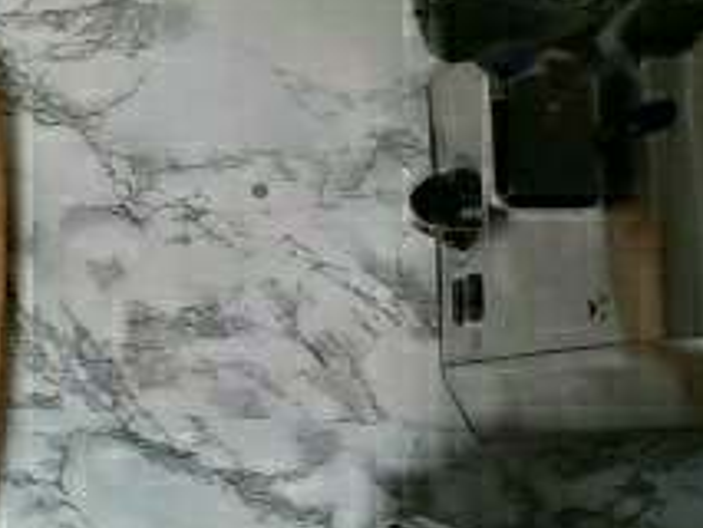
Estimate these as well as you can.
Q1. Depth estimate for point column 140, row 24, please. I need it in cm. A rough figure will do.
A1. 39 centimeters

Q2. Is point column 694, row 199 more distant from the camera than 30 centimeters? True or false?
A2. false

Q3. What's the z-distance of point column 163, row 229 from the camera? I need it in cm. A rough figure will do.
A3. 38 centimeters

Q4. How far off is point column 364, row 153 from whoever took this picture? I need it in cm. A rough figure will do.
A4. 40 centimeters

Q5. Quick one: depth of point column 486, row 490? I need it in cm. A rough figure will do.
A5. 39 centimeters

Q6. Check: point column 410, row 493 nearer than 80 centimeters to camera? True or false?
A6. true

